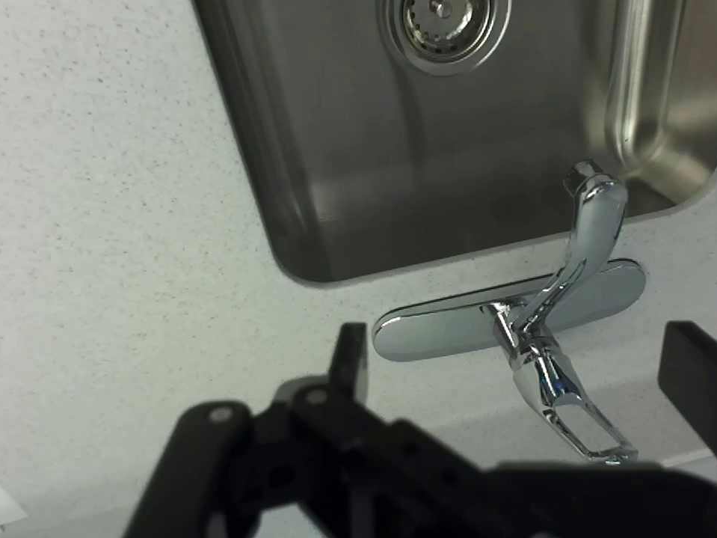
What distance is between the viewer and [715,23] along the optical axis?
432 mm

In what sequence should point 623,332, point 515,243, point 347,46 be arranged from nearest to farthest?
point 515,243 → point 347,46 → point 623,332

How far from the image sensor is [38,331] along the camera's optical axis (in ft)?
1.45

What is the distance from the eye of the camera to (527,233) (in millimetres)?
476

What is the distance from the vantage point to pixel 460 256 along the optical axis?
0.46m

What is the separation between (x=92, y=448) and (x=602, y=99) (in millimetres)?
600

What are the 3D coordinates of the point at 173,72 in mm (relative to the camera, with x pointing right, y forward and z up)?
(-112, 347, 120)

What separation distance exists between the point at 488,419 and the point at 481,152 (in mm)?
282

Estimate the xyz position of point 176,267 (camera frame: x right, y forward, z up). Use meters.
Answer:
(-0.136, 0.425, 0.001)

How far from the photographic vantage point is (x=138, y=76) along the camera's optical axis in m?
0.35

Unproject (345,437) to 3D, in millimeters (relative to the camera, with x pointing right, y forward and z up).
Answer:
(-2, 98, -30)

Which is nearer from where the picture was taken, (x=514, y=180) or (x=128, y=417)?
(x=128, y=417)

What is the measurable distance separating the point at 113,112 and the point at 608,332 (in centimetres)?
46.6

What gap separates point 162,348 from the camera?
46.7 centimetres

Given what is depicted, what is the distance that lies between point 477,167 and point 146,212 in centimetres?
33.0

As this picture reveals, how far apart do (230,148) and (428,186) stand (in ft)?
0.84

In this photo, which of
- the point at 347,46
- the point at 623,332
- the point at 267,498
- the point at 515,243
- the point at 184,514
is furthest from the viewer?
the point at 623,332

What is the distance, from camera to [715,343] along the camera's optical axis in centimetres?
13.2

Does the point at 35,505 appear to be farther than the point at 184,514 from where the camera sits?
Yes

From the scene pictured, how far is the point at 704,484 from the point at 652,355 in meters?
0.54

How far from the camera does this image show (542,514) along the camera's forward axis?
0.239ft

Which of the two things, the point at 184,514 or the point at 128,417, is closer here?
the point at 184,514

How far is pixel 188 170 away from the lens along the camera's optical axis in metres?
0.38
